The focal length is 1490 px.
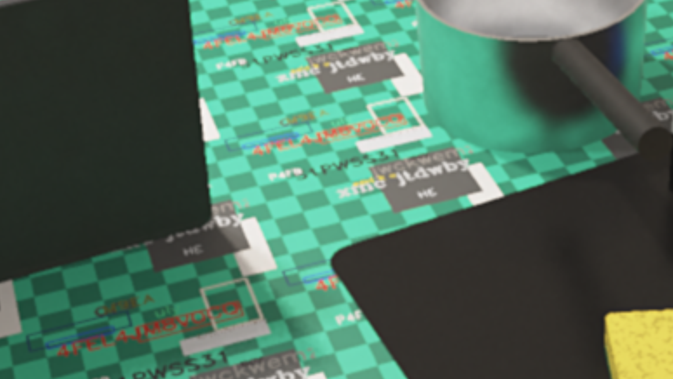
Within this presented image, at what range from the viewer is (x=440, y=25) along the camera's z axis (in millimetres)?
1037

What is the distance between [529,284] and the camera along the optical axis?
3.097ft

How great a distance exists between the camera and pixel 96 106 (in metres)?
0.917

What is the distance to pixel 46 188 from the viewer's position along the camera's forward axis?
946 millimetres

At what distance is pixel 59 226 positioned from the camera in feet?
3.190

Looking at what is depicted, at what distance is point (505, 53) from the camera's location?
1.015 meters

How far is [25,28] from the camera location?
2.822ft

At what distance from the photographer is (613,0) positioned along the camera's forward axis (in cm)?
113.1
